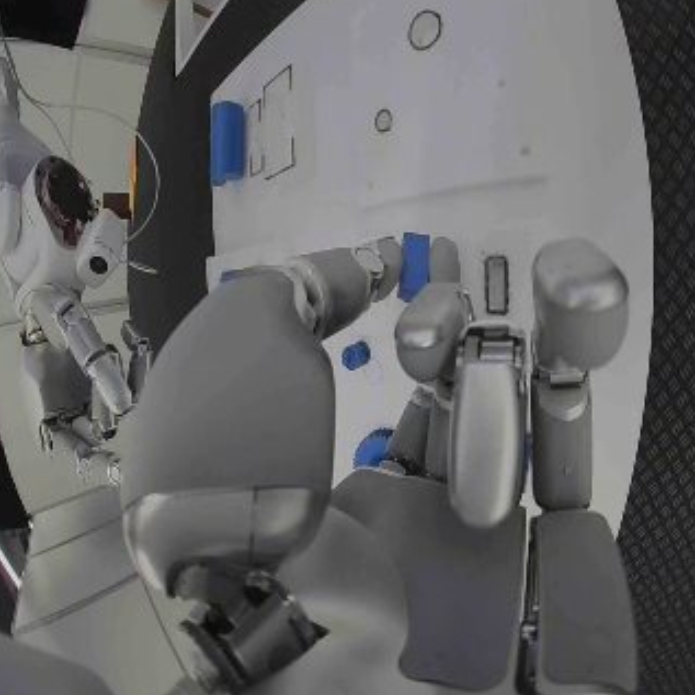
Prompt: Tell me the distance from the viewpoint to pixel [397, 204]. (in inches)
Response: 6.6 inches

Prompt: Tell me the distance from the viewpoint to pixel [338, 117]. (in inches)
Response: 7.4 inches

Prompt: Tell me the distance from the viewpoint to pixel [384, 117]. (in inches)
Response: 6.4 inches

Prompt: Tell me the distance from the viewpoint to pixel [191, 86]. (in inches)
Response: 14.4 inches

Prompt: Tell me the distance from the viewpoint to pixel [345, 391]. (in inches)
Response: 8.8 inches

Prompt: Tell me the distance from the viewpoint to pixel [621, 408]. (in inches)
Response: 4.2 inches

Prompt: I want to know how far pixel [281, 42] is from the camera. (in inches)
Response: 8.5 inches

